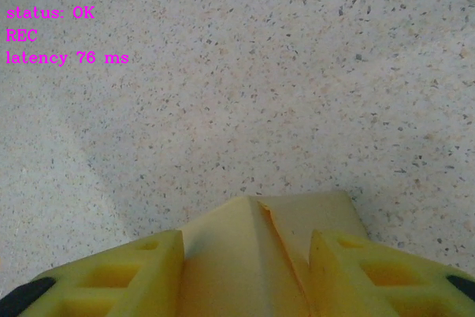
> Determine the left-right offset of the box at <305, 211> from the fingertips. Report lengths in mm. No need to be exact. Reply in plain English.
It comes to 24 mm to the right.
